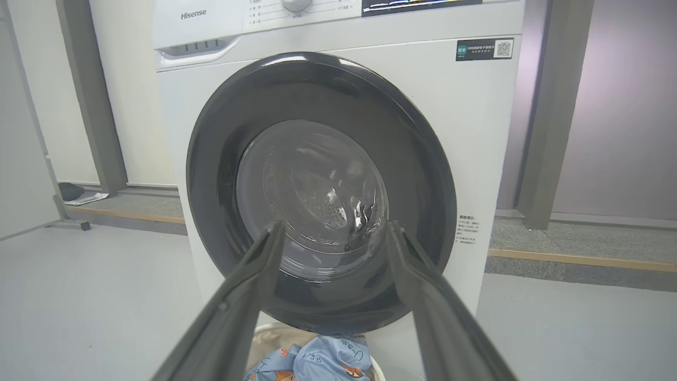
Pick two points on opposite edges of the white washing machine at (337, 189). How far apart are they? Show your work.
Actual size ≈ 58.4 cm
Endpoints: (179, 189), (497, 189)
Apparent size = 497 - 179 = 318 px
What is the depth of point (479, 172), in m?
0.373
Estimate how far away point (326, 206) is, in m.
0.497
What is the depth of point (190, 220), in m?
0.563
